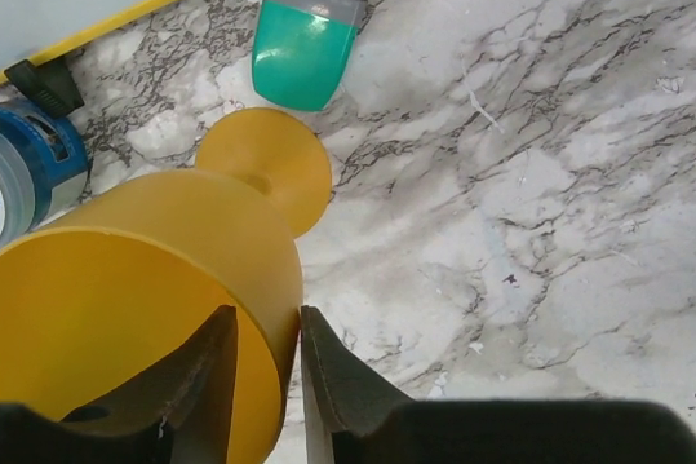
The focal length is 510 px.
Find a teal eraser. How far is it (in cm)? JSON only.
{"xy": [306, 27], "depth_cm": 21.7}
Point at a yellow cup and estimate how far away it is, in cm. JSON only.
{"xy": [91, 297], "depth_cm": 16.7}
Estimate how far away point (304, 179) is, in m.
0.265
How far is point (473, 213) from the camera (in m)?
0.264
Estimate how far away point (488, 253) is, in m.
0.272
